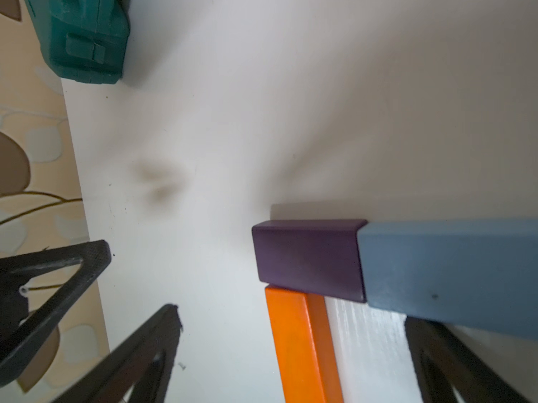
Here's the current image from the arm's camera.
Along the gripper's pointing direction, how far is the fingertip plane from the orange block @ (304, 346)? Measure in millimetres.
12

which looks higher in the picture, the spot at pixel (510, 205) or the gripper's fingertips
the spot at pixel (510, 205)

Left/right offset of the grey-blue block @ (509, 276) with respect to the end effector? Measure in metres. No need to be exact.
right by 0.06

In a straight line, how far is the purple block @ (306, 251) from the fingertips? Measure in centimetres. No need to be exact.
3

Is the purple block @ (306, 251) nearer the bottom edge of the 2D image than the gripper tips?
no

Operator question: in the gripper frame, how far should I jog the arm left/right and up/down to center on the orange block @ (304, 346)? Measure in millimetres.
right by 7, down by 34

